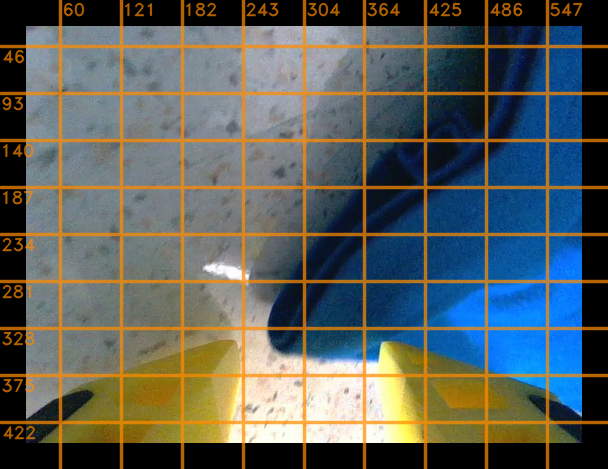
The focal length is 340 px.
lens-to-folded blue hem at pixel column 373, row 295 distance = 0.09 m
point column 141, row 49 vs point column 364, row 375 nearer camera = point column 141, row 49
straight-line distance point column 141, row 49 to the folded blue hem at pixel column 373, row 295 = 0.07 m
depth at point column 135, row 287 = 0.08 m
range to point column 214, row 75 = 0.06 m
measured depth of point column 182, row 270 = 0.08 m
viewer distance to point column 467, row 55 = 0.08 m
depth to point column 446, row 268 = 0.09 m
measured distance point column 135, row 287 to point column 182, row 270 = 0.01 m
